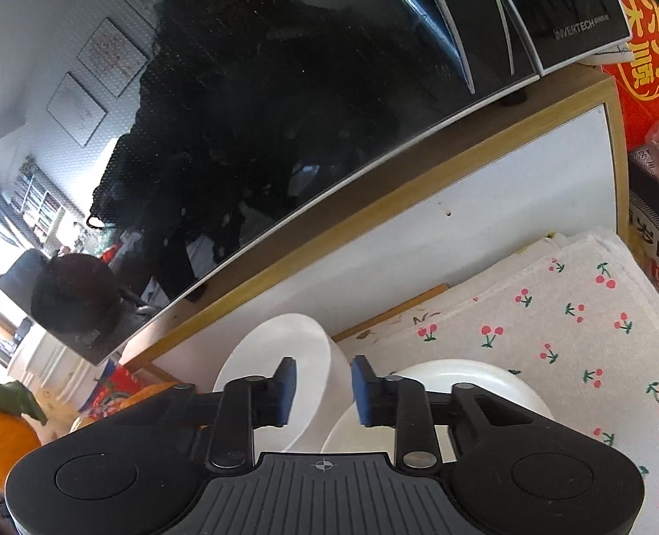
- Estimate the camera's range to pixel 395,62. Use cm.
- It's roughly 11.1 cm from the lens.
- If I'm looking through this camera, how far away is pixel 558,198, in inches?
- 7.3 in or so.
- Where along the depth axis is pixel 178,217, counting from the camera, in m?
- Its depth is about 0.150 m.
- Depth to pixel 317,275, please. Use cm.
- 22.8 cm, roughly.
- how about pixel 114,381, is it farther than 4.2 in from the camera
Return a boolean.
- true
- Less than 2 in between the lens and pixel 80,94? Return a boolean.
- false
